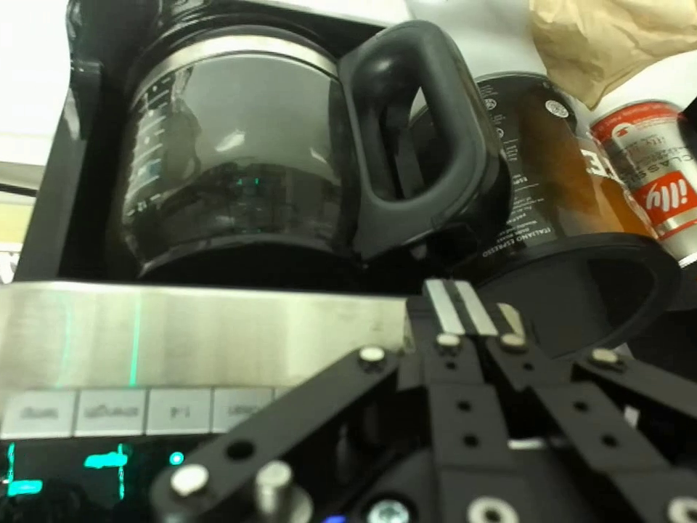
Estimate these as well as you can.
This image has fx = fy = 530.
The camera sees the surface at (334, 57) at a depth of 11.7 in.
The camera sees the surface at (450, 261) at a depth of 8.6 in.
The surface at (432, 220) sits 8.0 in from the camera.
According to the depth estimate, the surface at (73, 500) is 5.0 in from the camera.
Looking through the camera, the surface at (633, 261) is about 13.1 in away.
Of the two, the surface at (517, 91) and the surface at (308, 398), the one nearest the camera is the surface at (308, 398).
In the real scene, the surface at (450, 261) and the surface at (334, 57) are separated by 5.8 in, point to point.
